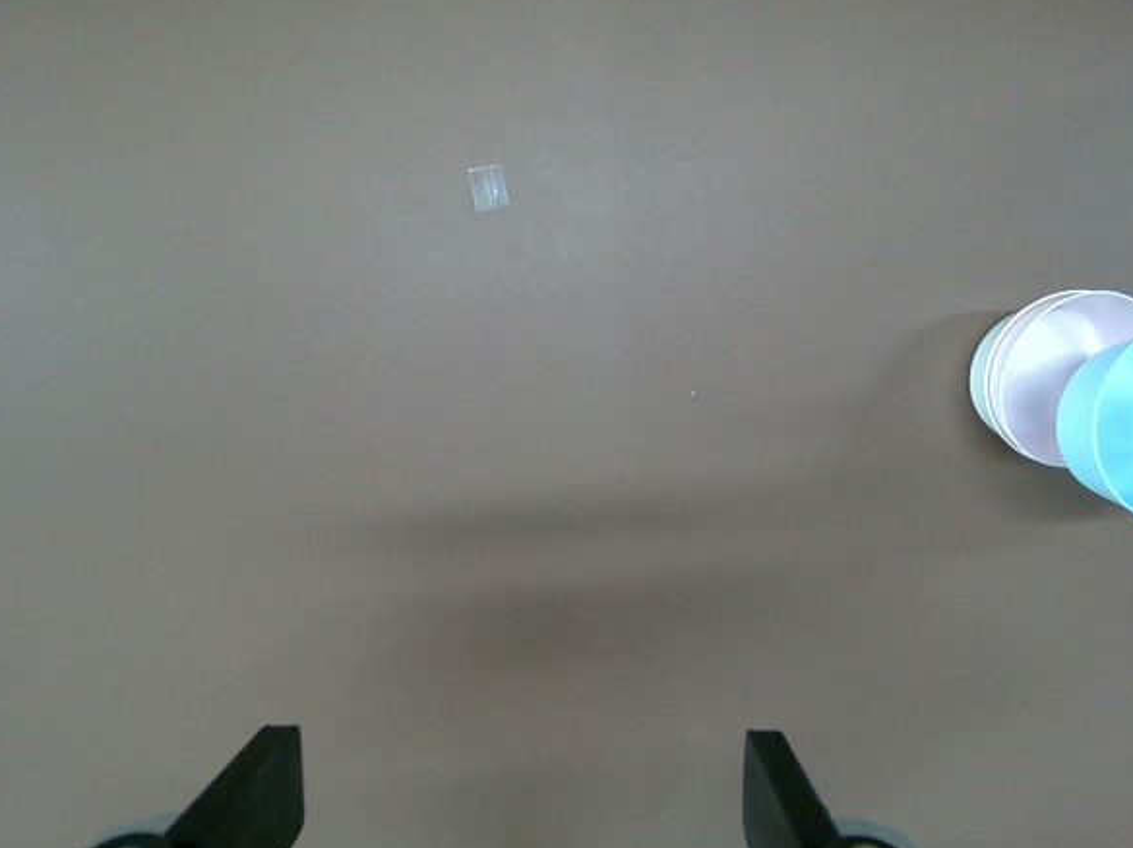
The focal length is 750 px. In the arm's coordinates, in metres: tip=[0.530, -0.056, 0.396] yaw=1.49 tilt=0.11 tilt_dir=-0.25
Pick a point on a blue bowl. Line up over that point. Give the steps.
Blue bowl: at (1120, 424)
Going straight down, the gripper lands at: (569, 440)
Gap right in the picture ≈ 0.328 m
Gap up in the picture ≈ 0.024 m
Picture right, in the arm's axes = (cos(yaw), sin(yaw)) = (cos(1.49), sin(1.49)) = (0.081, 0.997)
Picture up, in the arm's axes = (-sin(yaw), cos(yaw)) = (-0.997, 0.081)
Move = gap right × picture right + gap up × picture up = 0.328 × (0.081, 0.997) + 0.024 × (-0.997, 0.081) = (0.003, 0.329) m
Target = tip + move = (0.530, -0.056) + (0.003, 0.329) = (0.533, 0.273) m
Length of the move = √(0.003² + 0.329²) = 0.329 m
Lined up to begin with (within 0.02 m)? 0.329 ≥ 0.02, so no
